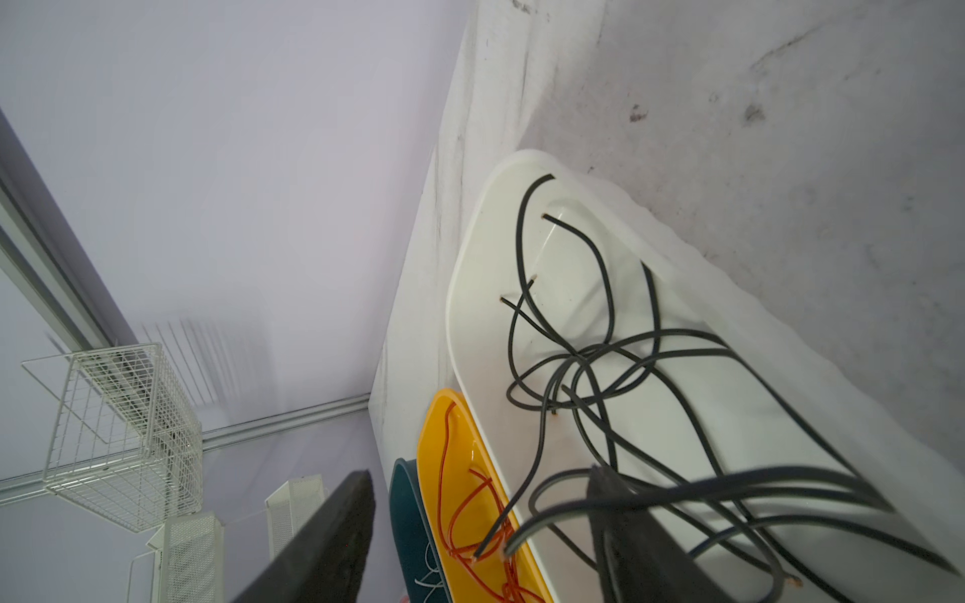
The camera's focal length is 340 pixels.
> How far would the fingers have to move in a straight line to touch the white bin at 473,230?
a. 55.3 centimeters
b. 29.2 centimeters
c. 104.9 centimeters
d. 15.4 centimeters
d
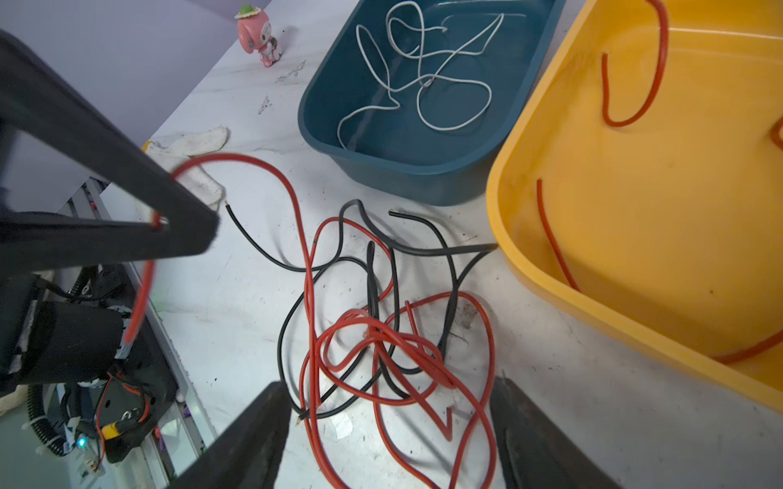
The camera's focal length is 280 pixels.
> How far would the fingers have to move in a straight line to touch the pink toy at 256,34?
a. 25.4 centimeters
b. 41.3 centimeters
b
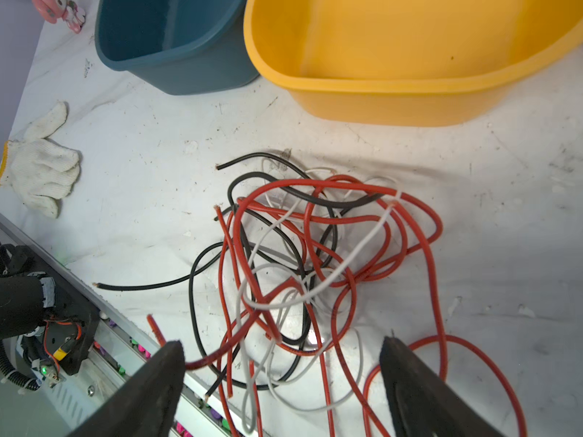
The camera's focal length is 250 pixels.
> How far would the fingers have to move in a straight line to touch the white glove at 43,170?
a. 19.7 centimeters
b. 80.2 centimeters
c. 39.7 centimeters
c
